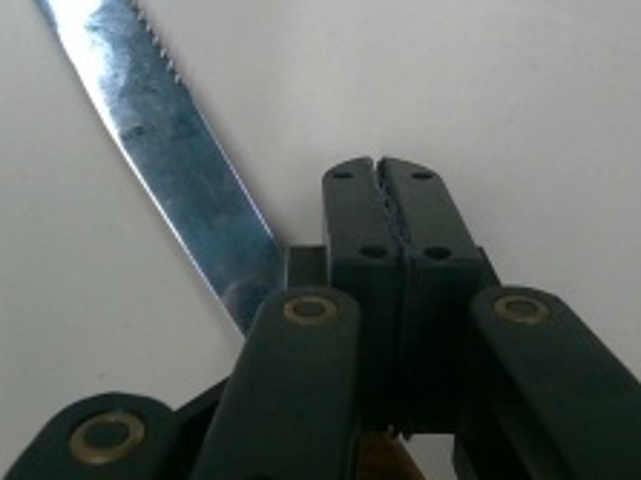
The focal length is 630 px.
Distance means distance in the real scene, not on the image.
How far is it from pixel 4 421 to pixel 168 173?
0.05 meters

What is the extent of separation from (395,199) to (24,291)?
2.69 inches

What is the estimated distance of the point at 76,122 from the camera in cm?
11.1

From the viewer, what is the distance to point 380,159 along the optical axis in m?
0.11

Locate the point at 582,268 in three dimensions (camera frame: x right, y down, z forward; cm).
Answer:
(4.9, 0.5, 11.5)

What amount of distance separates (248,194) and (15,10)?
0.05 meters

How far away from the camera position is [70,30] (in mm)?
110

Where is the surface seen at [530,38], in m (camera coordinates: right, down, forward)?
(0.038, -0.037, 0.113)

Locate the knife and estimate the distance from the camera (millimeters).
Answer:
(142, 76), 111 millimeters

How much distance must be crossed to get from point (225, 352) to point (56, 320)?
3.1 cm

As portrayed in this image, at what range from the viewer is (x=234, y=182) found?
0.11 meters

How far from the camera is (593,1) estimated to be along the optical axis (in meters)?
0.11

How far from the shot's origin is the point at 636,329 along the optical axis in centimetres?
11.6

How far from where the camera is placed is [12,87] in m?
0.11

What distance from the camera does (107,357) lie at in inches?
4.45
